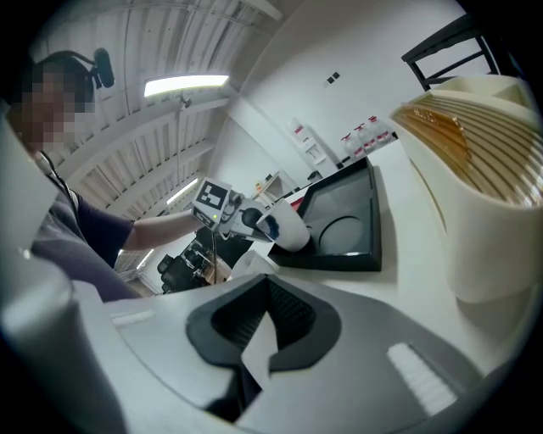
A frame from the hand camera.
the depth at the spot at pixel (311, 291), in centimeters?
The depth is 7.3 centimeters.
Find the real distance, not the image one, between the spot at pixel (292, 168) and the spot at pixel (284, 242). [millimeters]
Looks like 2694 millimeters.
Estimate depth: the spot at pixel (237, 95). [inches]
Depth: 80.0 inches.
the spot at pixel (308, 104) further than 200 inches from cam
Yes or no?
no
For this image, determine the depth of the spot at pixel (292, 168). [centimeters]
Roughly 268.0 centimeters.
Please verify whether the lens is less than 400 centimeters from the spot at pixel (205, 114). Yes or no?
yes
